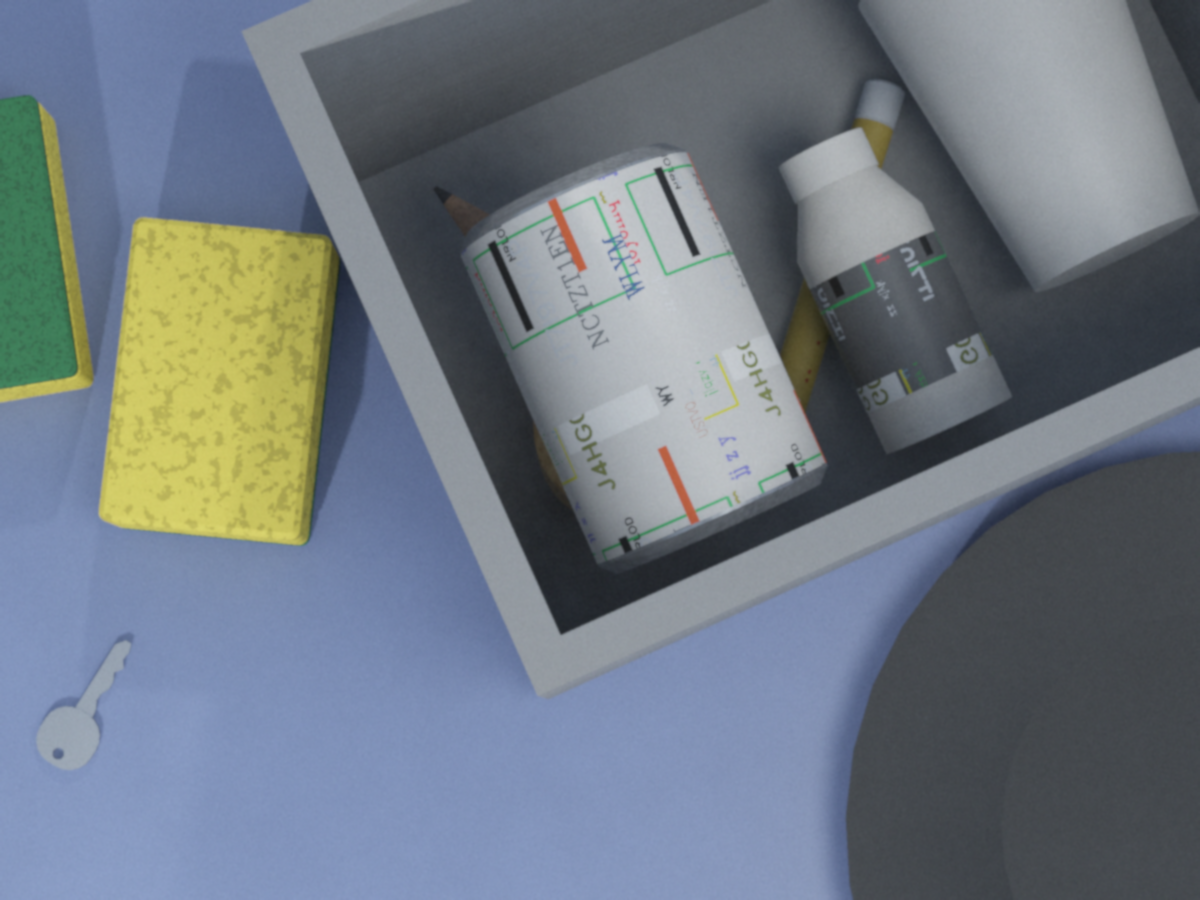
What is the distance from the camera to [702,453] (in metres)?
0.693

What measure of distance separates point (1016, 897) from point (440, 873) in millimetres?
192

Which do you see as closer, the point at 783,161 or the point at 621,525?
the point at 621,525

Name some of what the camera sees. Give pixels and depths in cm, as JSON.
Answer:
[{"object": "bottle", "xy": [888, 295], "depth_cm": 78.3}, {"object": "sponge", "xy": [220, 382], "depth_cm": 80.4}]

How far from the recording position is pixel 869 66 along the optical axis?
84.8cm

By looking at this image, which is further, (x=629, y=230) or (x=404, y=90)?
(x=404, y=90)

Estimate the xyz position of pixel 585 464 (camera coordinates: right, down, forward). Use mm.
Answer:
(-4, 4, 706)

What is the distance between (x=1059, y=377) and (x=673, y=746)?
18.1 centimetres

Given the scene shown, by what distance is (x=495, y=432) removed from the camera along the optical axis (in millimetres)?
834

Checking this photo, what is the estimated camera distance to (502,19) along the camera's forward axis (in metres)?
0.731

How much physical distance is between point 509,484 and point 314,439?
68mm

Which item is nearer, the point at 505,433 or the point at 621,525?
the point at 621,525

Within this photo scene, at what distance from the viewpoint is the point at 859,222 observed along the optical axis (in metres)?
0.784

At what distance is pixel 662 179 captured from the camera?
70.4 cm

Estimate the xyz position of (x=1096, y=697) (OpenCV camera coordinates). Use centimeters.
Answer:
(16.6, 8.3, 82.5)

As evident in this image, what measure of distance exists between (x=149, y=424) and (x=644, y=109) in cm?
20.0

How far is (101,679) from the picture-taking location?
826 millimetres

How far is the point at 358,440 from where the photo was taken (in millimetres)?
837
